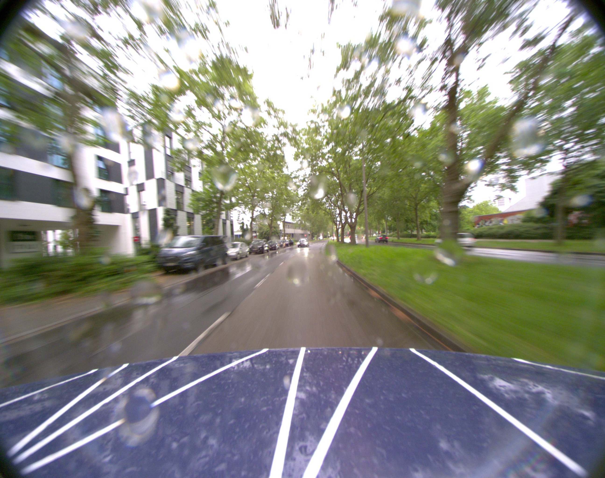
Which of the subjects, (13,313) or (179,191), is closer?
(13,313)

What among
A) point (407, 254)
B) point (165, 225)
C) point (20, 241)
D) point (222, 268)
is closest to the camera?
point (407, 254)

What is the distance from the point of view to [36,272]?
6675mm

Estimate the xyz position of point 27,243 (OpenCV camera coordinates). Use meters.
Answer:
(-21.23, 0.17, 16.31)

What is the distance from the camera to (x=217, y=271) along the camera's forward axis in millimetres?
12149

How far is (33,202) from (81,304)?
616 inches

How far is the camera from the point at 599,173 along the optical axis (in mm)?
18729

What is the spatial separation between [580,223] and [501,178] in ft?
26.8

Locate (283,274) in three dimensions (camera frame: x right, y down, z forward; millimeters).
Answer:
(-934, 1565, 10059)

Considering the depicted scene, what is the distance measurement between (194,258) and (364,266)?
8106 millimetres

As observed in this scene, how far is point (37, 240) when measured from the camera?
16.8 metres

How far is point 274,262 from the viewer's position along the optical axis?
1535cm

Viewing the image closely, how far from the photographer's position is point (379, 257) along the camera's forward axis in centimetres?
923

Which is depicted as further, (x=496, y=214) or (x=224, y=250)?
(x=496, y=214)

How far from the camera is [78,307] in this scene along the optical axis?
5.95m

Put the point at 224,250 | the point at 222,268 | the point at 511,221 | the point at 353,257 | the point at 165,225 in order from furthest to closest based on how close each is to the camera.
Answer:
the point at 511,221 → the point at 165,225 → the point at 224,250 → the point at 222,268 → the point at 353,257

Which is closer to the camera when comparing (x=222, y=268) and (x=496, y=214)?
(x=222, y=268)

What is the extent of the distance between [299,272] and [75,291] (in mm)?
7932

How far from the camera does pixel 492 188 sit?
25354 mm

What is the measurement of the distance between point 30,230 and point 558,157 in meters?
40.0

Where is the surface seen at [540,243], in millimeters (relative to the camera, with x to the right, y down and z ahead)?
(17191, 181, 15413)

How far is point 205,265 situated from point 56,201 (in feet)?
48.6

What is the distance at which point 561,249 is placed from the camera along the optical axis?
13448 millimetres
